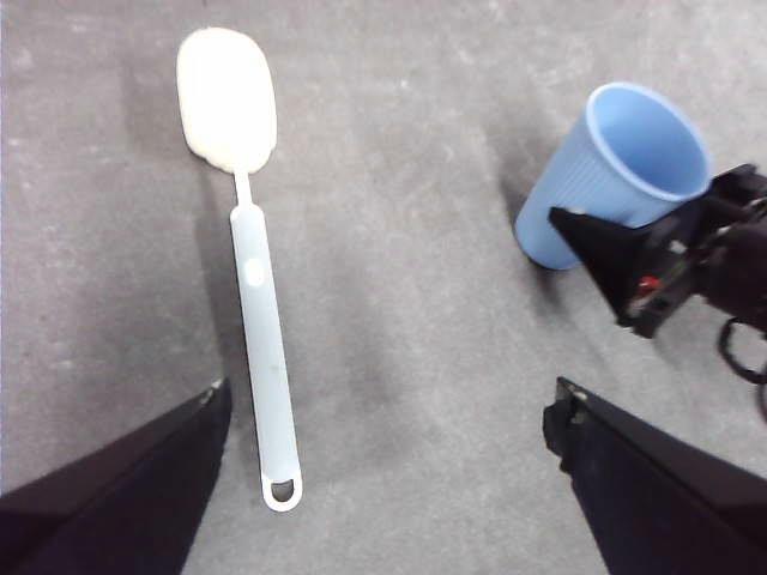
Give the horizontal offset in the image from the fingertips to the brush handle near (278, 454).
57 mm left

camera view, up or down, to get the fingers pointed at the brush handle
down

How far does the TCP still need to travel forward to reach the level of the brush handle?
113 mm

